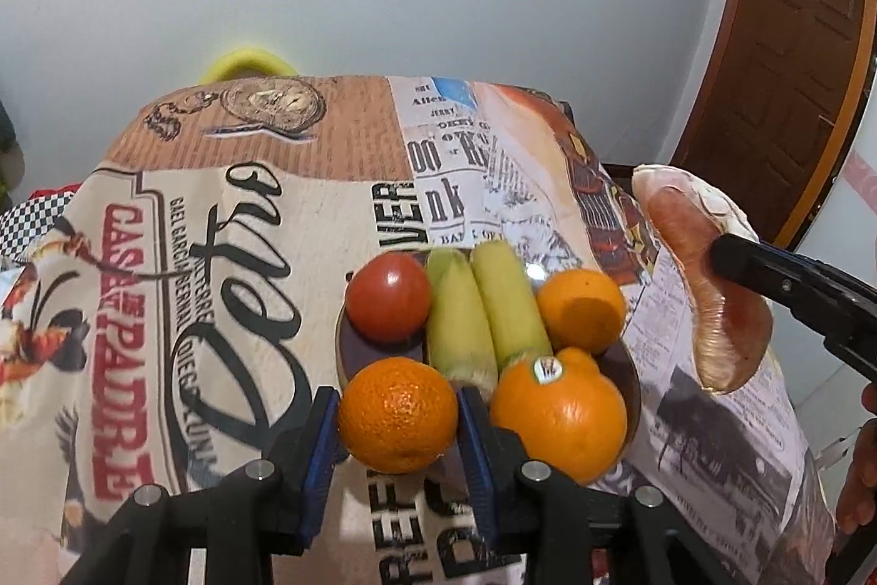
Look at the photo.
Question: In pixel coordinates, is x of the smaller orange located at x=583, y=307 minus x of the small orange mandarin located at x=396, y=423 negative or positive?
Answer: positive

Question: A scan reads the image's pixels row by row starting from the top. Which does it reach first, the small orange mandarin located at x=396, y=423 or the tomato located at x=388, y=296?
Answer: the tomato

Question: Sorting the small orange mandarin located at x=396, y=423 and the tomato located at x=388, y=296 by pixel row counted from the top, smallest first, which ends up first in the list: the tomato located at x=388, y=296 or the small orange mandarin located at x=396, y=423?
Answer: the tomato

